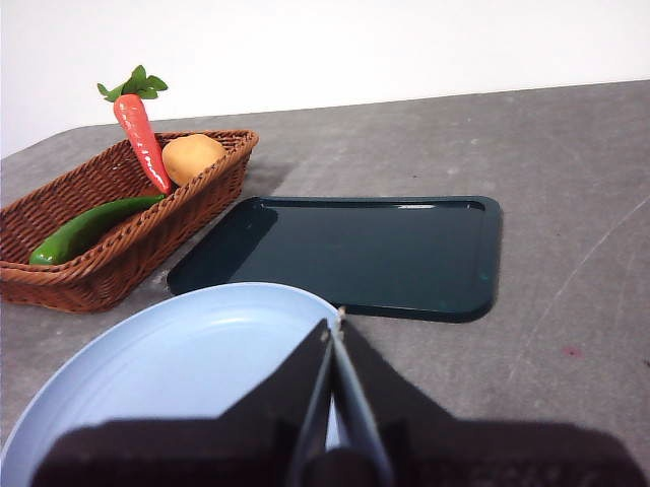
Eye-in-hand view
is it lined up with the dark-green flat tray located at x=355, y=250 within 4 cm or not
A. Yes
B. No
B.
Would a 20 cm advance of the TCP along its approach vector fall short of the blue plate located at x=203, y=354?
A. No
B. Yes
A.
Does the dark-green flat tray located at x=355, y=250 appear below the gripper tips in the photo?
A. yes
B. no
B.
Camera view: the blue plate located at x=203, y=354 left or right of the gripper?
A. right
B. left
B.
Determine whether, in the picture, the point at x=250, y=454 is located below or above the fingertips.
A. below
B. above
A.
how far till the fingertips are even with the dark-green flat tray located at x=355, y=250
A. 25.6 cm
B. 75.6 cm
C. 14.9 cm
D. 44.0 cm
A.
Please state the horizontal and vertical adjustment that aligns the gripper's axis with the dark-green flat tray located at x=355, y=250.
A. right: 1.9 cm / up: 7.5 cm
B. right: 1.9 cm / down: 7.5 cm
B.
